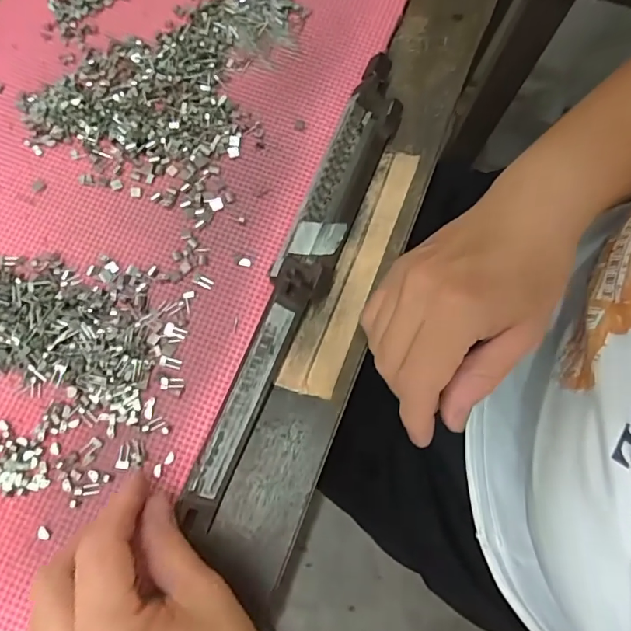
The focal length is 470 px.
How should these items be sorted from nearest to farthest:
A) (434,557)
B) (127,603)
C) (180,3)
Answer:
(127,603) → (180,3) → (434,557)

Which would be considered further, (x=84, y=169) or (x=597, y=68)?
(x=597, y=68)

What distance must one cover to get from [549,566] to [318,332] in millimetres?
178

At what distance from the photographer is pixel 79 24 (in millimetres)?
330

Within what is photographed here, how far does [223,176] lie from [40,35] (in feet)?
0.570

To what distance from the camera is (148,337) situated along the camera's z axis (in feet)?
0.889

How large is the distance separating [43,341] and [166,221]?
10.0cm

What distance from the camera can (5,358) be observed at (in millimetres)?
265

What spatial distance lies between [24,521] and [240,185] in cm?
22.6

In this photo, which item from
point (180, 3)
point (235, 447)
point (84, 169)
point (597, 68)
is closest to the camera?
point (235, 447)

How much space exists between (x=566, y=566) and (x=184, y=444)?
206mm

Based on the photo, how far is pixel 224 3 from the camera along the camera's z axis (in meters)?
0.332

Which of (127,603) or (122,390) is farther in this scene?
(122,390)

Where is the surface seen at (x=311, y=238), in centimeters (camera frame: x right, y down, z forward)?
(-0.3, -4.7, 28.1)

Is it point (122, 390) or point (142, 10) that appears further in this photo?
point (142, 10)

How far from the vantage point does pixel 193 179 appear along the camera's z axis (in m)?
0.299

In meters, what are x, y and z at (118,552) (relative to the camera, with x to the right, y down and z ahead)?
(-0.080, 0.096, 0.189)

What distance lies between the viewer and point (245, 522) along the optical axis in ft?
0.866

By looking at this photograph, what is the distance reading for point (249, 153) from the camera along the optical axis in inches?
12.03

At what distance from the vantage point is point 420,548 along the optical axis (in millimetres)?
417

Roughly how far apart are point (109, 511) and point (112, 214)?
181 millimetres

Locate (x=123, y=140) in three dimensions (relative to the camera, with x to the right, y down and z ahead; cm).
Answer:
(-12.4, -11.3, 30.1)

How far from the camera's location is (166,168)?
30.0 cm
